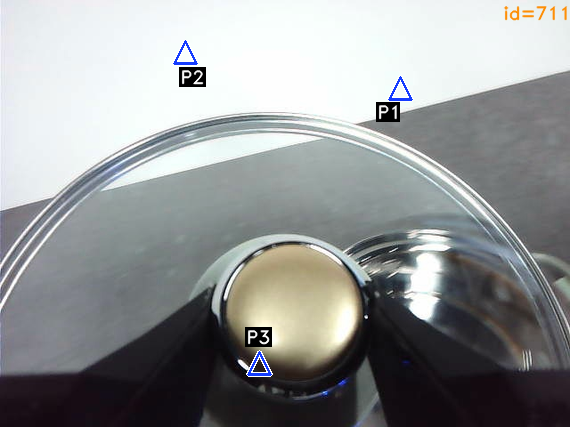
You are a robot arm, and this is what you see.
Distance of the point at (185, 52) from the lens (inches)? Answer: 26.7 inches
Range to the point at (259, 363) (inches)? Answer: 3.9 inches
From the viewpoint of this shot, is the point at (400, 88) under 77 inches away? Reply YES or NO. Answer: YES
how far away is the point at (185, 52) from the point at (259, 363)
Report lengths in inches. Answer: 26.7 inches
